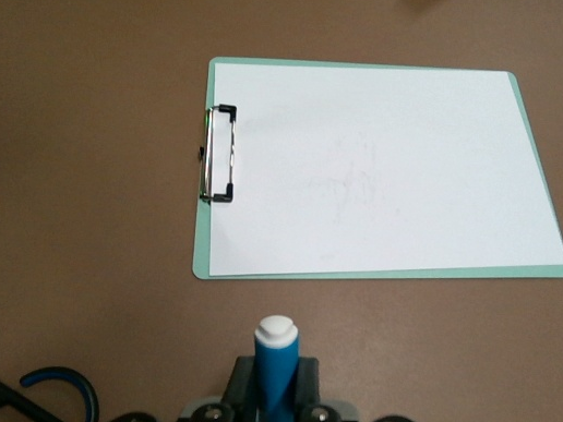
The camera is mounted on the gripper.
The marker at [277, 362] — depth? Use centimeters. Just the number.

14.1

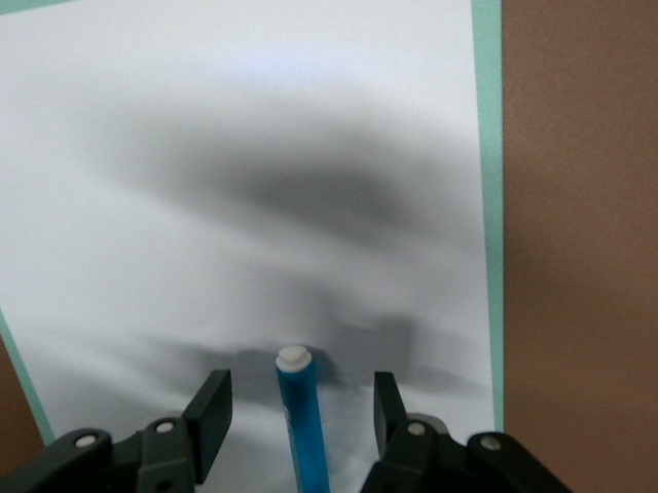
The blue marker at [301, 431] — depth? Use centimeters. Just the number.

17.1

